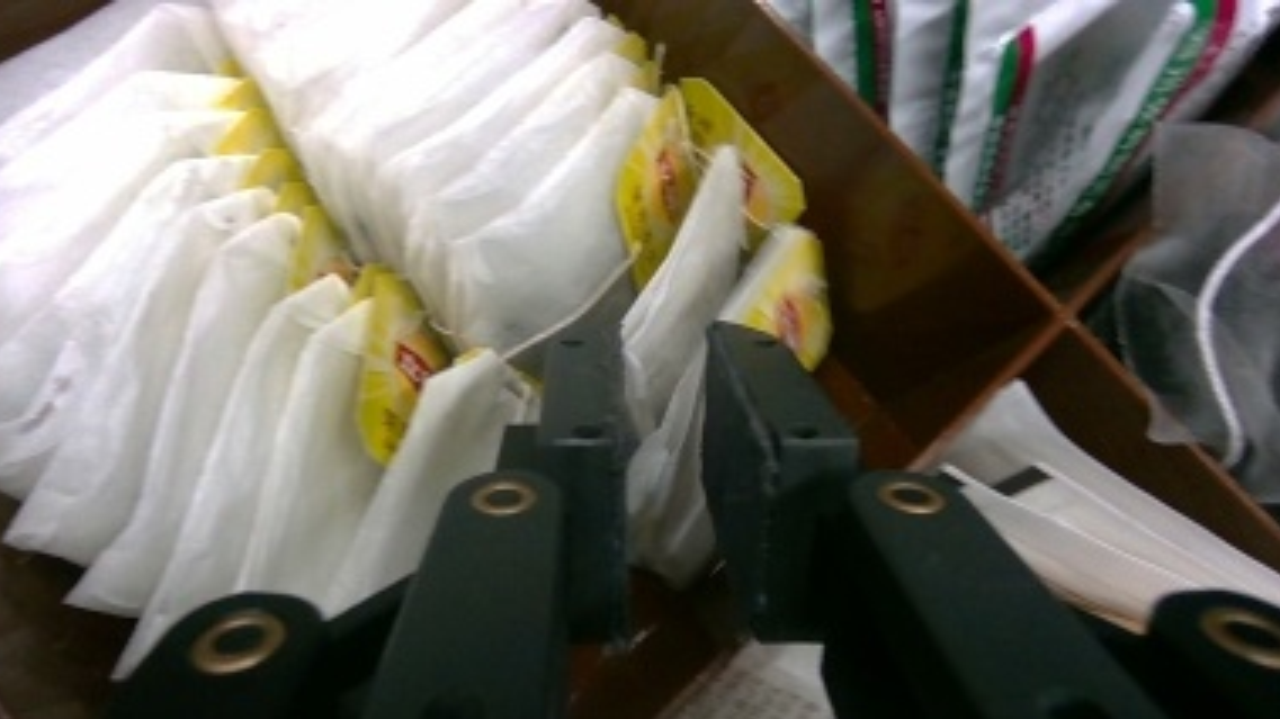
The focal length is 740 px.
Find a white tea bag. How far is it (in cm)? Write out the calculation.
Position in the image: (244, 281)
Opposite edges: (102, 610), (274, 213)
Apparent size = √((274 − 102)² + (610 − 213)²) = 433 px
Actual size ≈ 5.7 cm
Distance = focal length × actual size / apparent size = 740 × 5.7 / 433 = 9.7 cm
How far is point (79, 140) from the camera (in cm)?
9.9
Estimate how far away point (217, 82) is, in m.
0.110
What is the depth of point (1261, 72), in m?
0.140
